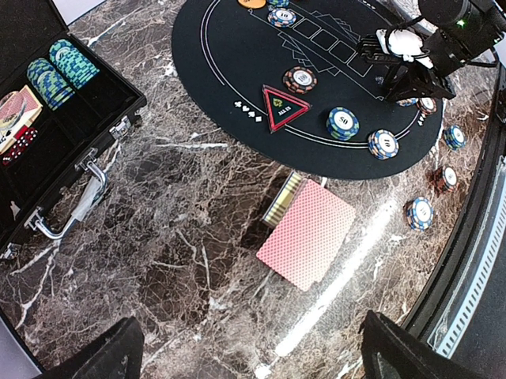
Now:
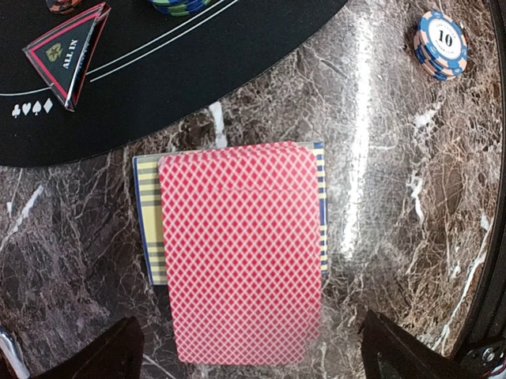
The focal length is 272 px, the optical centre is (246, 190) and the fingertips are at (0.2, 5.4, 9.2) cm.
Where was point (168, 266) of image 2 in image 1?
[280, 217]
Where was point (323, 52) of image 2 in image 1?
[371, 188]
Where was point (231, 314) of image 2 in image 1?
[290, 251]
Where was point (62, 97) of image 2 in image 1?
[270, 125]
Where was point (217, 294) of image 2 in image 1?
[291, 241]
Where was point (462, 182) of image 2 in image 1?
[400, 277]
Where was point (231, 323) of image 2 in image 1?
[287, 255]
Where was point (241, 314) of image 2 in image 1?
[293, 254]
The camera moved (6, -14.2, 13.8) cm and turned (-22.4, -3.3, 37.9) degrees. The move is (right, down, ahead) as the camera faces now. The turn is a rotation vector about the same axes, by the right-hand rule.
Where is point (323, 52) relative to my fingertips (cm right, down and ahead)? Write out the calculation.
Same point in image 1: (371, 188)
Lens distortion: noticeable, but triangulation still works here
Without the rotation = (371, 188) rotated by (22.4, 3.3, -37.9) degrees = (339, -19)
Parallax in y = -19 - 52 = -71 px
Pixels from centre = -19 - 190 = -209 px
Depth = (focal length · move down - pixels from centre · move ahead) / parallax = (272 · (-14.2) - (-209) · 13.8) / (-71) = (-3862.4 - (-2884.2)) / (-71) = -978.2 / (-71) = 13.8 cm
Right of the camera ≈ 4.5 cm
Down from the camera ≈ -7.9 cm
From the fingertips = (right, down, depth) - fingertips = (4.5, -7.9, 13.8) - (0.2, 5.4, 9.2) = (4.3, -13.3, 4.6) cm
Between the fingers? no
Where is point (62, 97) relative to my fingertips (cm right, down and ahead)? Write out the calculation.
Same point in image 1: (270, 125)
Lens distortion: too large to triangulate
Depth ≈ 12.8 cm
Right of the camera ≈ -10.8 cm
Down from the camera ≈ -5.5 cm
From the fingertips = (right, down, depth) - fingertips = (-10.8, -5.5, 12.8) - (0.2, 5.4, 9.2) = (-11.0, -10.9, 3.6) cm
Between the fingers? no
